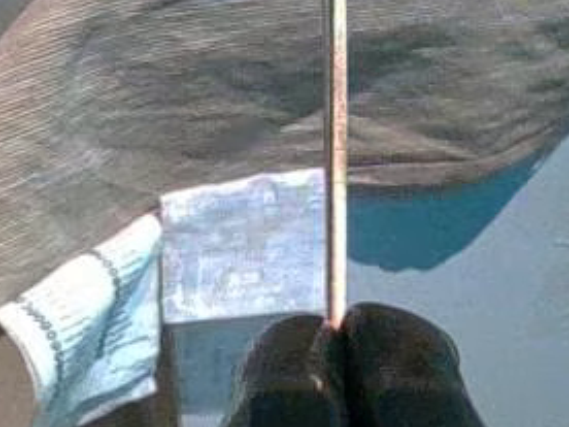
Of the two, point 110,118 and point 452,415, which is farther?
point 110,118

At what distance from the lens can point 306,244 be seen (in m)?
0.318

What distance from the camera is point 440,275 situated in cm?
37.7

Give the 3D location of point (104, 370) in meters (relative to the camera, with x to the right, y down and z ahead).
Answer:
(-0.063, 0.055, 0.286)

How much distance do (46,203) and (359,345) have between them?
0.197m

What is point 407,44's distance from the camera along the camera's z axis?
292mm

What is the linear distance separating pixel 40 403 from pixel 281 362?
19.5 centimetres

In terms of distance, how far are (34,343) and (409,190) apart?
15.2 cm

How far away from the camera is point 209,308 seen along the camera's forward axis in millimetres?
313

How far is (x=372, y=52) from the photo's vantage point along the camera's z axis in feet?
0.952

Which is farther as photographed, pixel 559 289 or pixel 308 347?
pixel 559 289

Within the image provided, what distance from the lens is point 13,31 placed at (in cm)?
25.3

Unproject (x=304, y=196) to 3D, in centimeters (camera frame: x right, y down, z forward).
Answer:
(0.7, -0.6, 31.3)

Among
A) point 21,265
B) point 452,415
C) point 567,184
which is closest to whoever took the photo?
point 452,415

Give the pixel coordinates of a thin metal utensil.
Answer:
(337, 58)

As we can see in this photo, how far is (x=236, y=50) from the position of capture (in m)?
0.277

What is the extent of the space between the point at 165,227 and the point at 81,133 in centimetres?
5.2

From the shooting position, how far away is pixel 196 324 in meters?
0.314
